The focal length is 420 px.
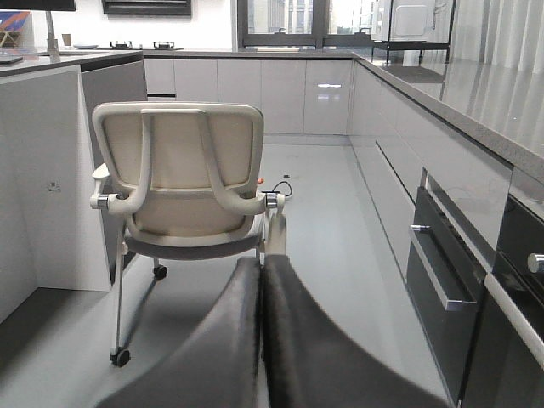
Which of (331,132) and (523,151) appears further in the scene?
(331,132)

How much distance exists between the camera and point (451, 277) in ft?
3.554

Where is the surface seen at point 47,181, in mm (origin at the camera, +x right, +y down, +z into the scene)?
(-797, -17, 1568)

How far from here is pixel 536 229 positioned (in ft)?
2.270

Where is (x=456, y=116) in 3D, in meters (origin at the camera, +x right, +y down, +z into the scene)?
(0.477, -0.170, 1.034)

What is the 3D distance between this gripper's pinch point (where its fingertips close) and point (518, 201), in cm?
77.8

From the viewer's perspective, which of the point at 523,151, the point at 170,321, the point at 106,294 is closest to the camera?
the point at 523,151

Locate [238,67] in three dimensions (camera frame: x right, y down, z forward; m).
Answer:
(-0.204, -1.026, 3.630)

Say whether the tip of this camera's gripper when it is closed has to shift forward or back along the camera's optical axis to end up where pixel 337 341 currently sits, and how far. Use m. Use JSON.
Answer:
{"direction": "back", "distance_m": 0.044}

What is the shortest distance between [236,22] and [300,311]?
4.199 m

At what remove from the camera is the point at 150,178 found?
1.077 metres

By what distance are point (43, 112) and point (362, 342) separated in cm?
135.0

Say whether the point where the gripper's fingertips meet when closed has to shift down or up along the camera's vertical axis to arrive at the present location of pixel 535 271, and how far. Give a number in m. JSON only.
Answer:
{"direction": "down", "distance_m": 0.108}

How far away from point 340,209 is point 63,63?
5.339 ft

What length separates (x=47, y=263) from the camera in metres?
1.709

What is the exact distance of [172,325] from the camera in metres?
1.519

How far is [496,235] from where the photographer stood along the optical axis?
838 millimetres

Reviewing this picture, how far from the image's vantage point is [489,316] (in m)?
0.880

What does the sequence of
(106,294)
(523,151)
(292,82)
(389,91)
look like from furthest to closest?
1. (292,82)
2. (389,91)
3. (106,294)
4. (523,151)

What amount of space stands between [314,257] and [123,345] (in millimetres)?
891

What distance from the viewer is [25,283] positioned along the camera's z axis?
1676 mm

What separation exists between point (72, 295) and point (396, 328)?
1.252 metres

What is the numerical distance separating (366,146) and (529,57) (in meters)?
1.034

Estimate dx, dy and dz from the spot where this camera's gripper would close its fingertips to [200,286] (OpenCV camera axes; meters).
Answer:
(-0.256, 0.383, 1.616)

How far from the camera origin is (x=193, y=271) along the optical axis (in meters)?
1.842

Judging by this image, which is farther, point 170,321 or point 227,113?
point 170,321
